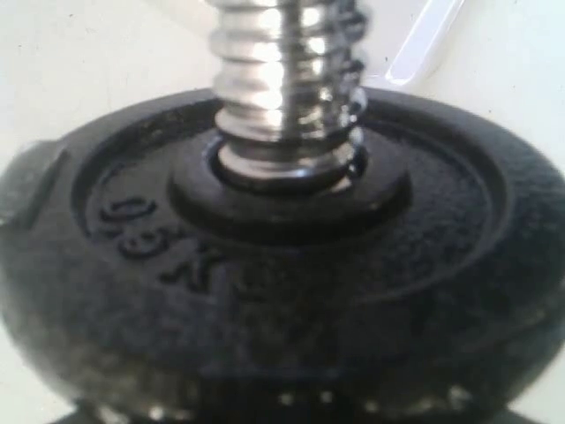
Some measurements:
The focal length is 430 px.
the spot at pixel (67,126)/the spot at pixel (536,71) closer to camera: spot at pixel (67,126)
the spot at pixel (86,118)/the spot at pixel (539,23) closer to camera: spot at pixel (86,118)
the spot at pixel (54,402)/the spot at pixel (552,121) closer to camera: spot at pixel (54,402)
